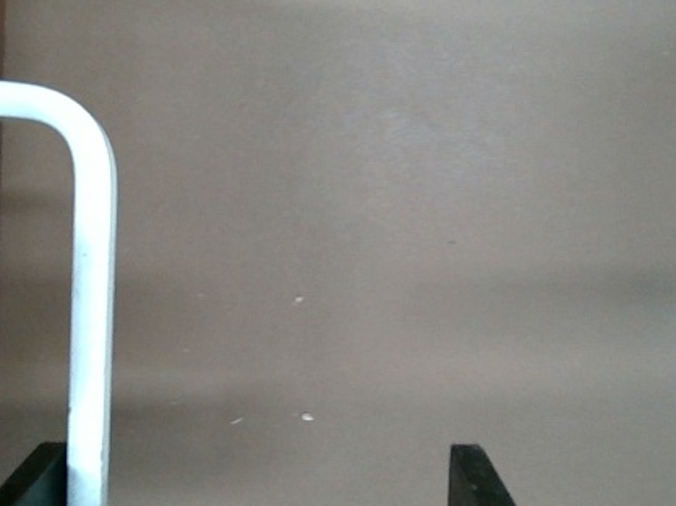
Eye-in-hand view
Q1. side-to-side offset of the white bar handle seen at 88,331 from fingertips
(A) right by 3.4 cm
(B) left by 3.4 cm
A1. B

